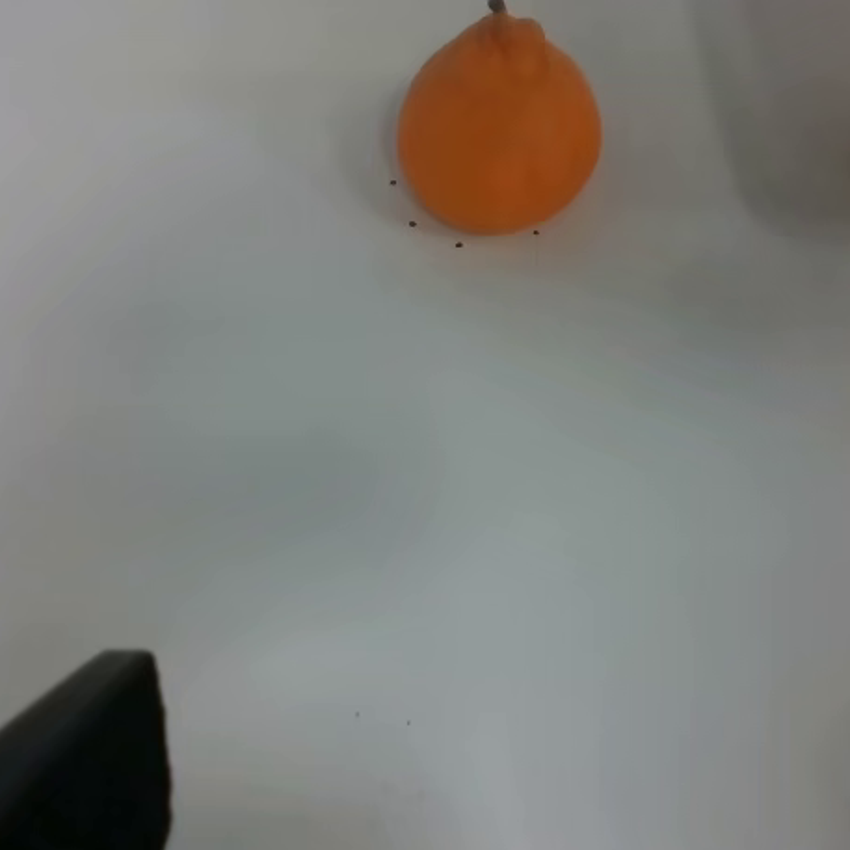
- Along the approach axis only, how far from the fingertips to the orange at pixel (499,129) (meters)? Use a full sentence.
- To be level with the orange at pixel (499,129), the gripper must still advance 0.342 meters.
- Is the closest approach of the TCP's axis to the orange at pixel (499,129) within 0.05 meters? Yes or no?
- Yes
